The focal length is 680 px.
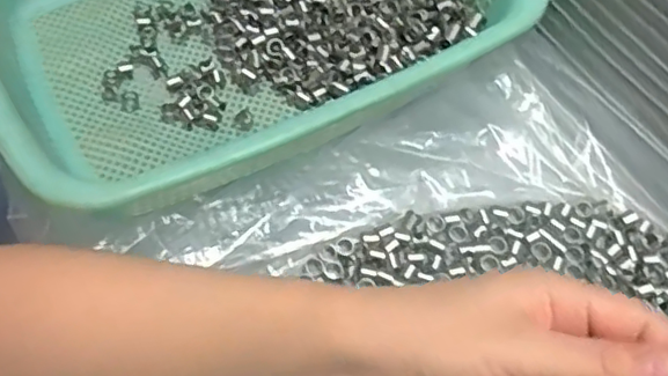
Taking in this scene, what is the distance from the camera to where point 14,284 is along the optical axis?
29.3 centimetres

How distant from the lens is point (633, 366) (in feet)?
0.801

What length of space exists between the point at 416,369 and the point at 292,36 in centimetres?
22.3

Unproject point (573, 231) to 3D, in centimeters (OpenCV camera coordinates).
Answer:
(12.7, 2.3, 38.3)

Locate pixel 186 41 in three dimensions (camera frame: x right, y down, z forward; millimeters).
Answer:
(-93, -92, 413)

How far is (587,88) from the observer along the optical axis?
401 millimetres

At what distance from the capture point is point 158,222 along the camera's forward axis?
36.3 cm

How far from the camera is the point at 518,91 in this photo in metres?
0.423

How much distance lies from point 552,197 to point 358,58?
0.443 feet

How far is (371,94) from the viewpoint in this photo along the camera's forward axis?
0.327m

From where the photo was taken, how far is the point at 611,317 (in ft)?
0.867

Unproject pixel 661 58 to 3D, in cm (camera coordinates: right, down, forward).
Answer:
(16.5, -6.7, 36.2)

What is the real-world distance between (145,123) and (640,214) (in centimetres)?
28.4

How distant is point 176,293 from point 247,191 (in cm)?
9.4

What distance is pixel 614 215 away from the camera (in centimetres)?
38.9

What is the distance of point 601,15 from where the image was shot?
37.6 cm
